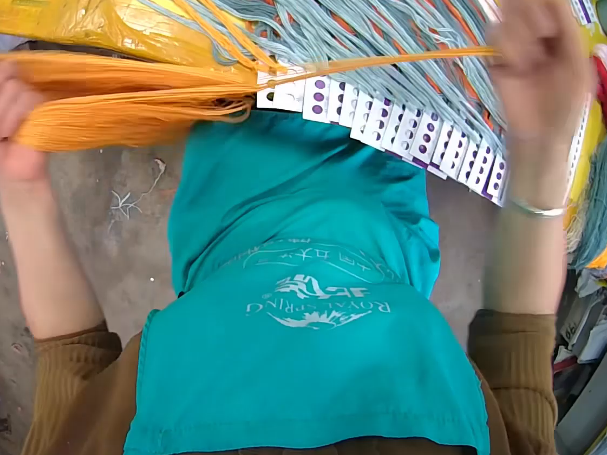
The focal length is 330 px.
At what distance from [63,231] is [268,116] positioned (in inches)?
12.82

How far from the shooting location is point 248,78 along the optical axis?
12.14 inches

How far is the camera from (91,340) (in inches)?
11.49

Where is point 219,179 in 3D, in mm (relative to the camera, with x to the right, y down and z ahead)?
(-121, -68, 466)

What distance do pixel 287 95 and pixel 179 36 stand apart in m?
0.135

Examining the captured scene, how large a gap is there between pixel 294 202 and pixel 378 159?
0.157 m

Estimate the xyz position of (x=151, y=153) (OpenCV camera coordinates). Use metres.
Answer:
(-0.473, -0.228, 0.946)

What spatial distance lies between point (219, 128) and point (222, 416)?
397 millimetres

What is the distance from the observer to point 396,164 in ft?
1.638

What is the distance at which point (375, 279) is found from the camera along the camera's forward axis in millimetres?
298

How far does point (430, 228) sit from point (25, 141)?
0.526 m

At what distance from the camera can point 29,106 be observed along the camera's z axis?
18.3cm

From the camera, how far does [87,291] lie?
30.7cm

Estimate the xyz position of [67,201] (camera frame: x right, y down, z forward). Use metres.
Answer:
(-0.830, -0.071, 0.968)

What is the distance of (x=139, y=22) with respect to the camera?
27.8 centimetres

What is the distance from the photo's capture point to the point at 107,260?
1037mm

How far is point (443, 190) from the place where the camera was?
1.076m
